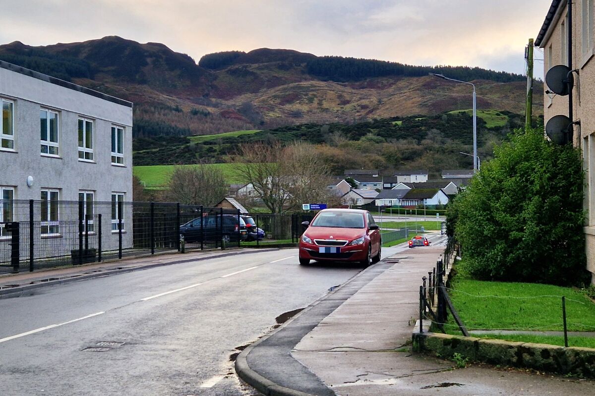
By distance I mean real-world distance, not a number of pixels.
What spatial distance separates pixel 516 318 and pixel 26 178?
20.3 meters

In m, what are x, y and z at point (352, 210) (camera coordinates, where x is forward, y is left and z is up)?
(21.27, -1.73, -0.41)

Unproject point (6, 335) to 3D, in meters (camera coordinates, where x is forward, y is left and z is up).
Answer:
(9.19, 3.97, -1.88)

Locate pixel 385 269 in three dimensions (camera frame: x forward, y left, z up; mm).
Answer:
(18734, -2450, -2001)

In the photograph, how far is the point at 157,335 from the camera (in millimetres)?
9250

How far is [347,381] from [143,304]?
6754 millimetres

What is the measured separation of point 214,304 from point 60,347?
4.14 m

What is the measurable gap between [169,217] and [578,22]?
18.2m

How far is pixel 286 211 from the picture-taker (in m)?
62.8

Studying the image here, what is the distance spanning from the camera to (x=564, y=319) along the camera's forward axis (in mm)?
6688

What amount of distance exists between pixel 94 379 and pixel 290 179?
55866 millimetres

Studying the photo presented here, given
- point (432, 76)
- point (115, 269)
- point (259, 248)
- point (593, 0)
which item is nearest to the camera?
point (593, 0)

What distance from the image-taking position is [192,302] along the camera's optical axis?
1259 centimetres

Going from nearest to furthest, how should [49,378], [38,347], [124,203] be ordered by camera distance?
[49,378], [38,347], [124,203]

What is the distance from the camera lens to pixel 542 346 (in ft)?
21.7

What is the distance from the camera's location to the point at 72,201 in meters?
20.6

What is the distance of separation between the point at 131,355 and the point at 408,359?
3236mm

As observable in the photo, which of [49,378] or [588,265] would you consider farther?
[588,265]

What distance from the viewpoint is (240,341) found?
351 inches

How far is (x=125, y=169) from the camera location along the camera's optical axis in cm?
3366

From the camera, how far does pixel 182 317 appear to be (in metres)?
10.8

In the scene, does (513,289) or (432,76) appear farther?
(432,76)

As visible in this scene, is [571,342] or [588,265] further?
[588,265]
